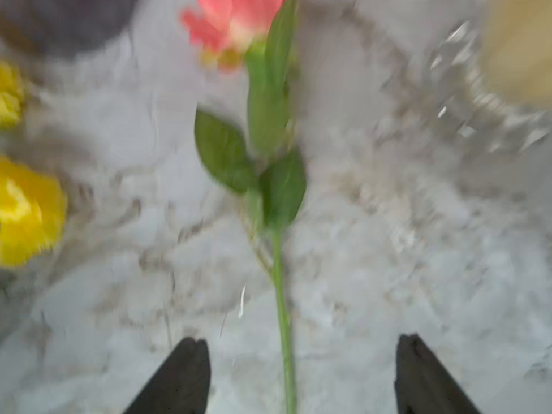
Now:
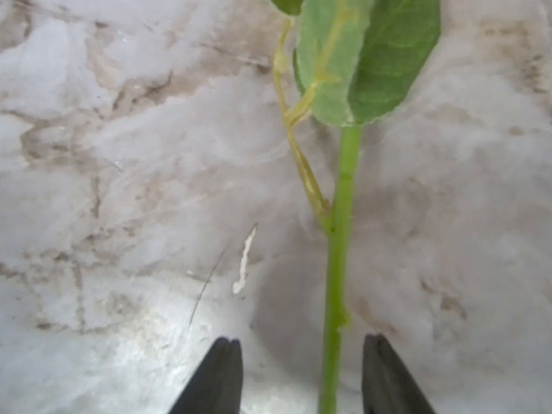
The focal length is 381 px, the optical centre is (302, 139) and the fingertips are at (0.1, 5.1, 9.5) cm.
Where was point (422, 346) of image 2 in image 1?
[328, 330]
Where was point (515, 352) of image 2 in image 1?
[372, 325]
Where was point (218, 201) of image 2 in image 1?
[227, 275]
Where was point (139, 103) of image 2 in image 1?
[189, 236]
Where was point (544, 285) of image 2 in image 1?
[379, 290]
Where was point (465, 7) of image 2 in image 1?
[323, 171]
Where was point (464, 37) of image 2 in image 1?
[325, 183]
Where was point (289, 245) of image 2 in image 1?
[262, 290]
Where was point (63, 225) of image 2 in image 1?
[159, 297]
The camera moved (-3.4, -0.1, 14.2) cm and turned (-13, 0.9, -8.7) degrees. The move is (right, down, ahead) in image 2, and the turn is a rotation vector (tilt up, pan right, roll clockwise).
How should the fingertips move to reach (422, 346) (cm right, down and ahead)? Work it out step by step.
In image 1: (328, 330)
Lens distortion: small
With the camera's turn undone = (328, 330) rotated by (13, -0.9, 8.7) degrees = (300, 233)
Disparity in x = 300 - 422 = -122 px
Pixels from centre = 300 - 302 = -2 px
Depth = (focal length * move right - pixels from centre * move ahead) / disparity = (381 * (-3.4) - (-2) * 14.2) / (-122) = (-1295.4 - (-28.4)) / (-122) = -1267 / (-122) = 10.4 cm
Right of the camera ≈ 3.3 cm
Down from the camera ≈ 5.3 cm
Offset = (right, down, depth) - fingertips = (3.3, 5.3, 10.4) - (0.1, 5.1, 9.5) = (3.2, 0.2, 0.9) cm
Would closing now pinch that exact spot? maybe
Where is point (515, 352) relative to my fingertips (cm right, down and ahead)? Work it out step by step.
In image 1: (372, 325)
Lens distortion: small
With the camera's turn undone = (372, 325) rotated by (13, -0.9, 8.7) degrees = (340, 234)
Disparity in x = 340 - 515 = -175 px
Pixels from centre = 340 - 302 = 38 px
Depth = (focal length * move right - pixels from centre * move ahead) / disparity = (381 * (-3.4) - 38 * 14.2) / (-175) = (-1295.4 - 539.6) / (-175) = -1835 / (-175) = 10.5 cm
Right of the camera ≈ 5.9 cm
Down from the camera ≈ 5.5 cm
Offset = (right, down, depth) - fingertips = (5.9, 5.5, 10.5) - (0.1, 5.1, 9.5) = (5.8, 0.4, 1.0) cm
Would closing now pinch that exact spot? no
